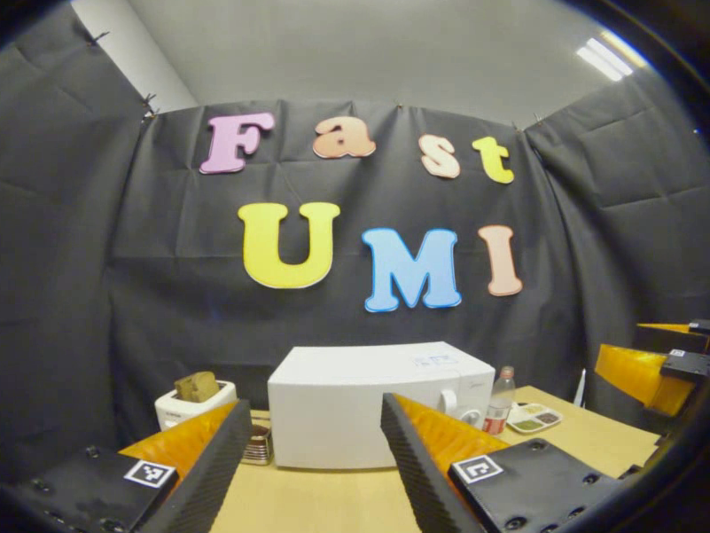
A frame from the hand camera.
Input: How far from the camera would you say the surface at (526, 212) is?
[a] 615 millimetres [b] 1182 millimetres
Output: [b]
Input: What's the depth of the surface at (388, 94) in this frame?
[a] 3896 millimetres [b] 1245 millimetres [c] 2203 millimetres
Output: [c]
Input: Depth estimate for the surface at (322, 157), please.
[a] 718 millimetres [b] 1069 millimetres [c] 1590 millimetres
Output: [b]
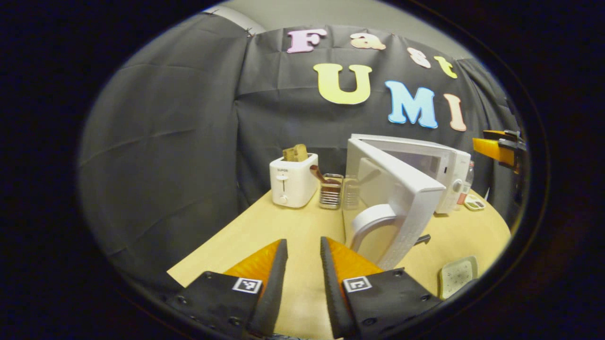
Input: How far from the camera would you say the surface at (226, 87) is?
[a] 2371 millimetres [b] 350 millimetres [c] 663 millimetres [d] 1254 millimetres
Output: [c]
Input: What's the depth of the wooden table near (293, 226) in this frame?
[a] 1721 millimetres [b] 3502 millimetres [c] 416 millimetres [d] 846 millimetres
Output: [c]
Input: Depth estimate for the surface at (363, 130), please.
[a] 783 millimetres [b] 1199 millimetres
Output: [a]
